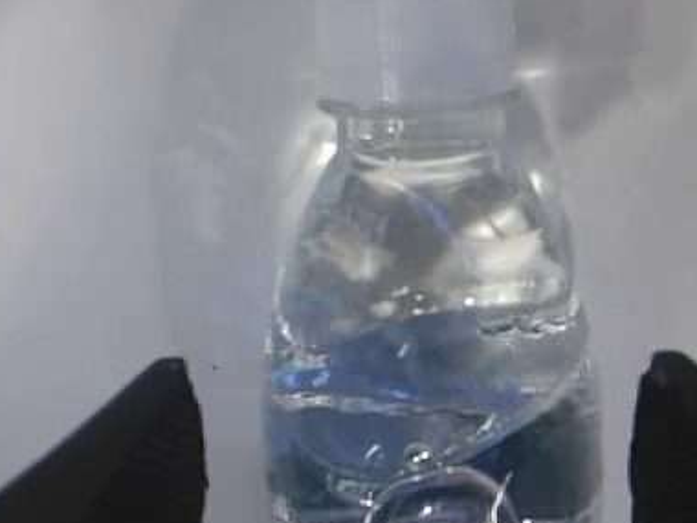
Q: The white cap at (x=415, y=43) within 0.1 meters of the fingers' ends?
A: yes
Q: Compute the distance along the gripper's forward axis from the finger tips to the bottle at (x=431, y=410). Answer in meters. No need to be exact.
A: 0.01 meters
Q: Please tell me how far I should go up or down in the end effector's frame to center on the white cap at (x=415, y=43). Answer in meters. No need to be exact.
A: up 0.03 meters
